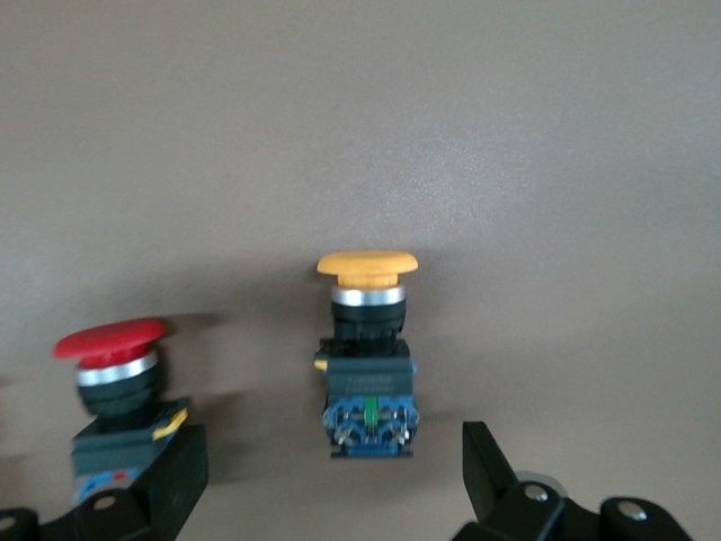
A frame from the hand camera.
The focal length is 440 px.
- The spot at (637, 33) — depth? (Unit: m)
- That's 0.183 meters.
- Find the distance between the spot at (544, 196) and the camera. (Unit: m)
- I'd estimate 0.187 meters.
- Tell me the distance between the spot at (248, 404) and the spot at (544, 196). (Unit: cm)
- My estimate is 15.8 centimeters.
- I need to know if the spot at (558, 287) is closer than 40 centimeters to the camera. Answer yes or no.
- yes
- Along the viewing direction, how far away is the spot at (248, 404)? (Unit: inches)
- Roughly 7.6 inches.
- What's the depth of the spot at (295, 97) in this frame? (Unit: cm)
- It's about 18.2 centimeters away.
